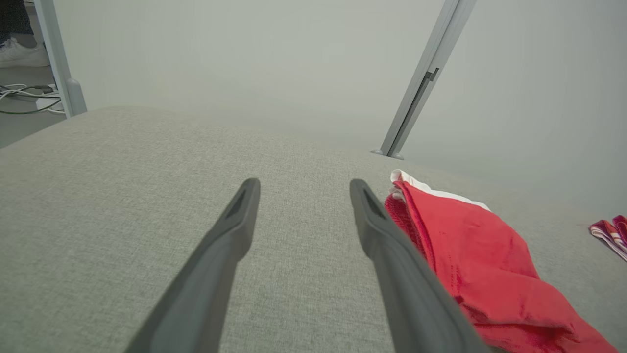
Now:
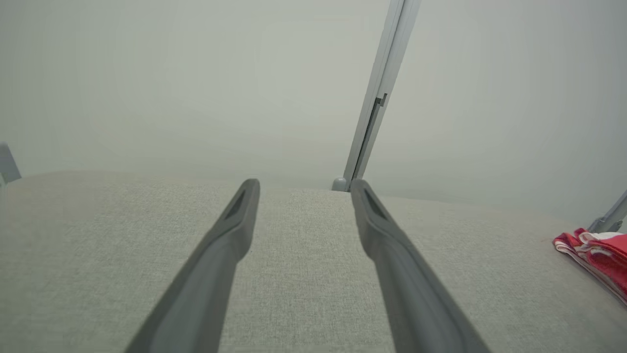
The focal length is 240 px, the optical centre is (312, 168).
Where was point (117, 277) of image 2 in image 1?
[203, 185]
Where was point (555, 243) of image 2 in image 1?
[591, 228]
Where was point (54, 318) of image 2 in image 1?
[157, 205]
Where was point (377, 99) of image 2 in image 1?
[427, 73]
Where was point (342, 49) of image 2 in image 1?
[399, 19]
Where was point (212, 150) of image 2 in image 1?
[261, 109]
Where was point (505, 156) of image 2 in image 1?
[551, 149]
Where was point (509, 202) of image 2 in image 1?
[546, 197]
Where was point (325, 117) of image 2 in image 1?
[372, 88]
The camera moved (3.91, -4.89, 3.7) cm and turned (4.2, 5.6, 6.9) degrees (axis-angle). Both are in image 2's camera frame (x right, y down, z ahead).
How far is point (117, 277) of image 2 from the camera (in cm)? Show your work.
Match in image 1: (203, 185)
Lens distortion: too large to triangulate
Depth by eye ≈ 22.3 cm
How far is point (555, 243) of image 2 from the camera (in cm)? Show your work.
Match in image 1: (591, 228)
Lens distortion: too large to triangulate
Depth by eye ≈ 38.8 cm
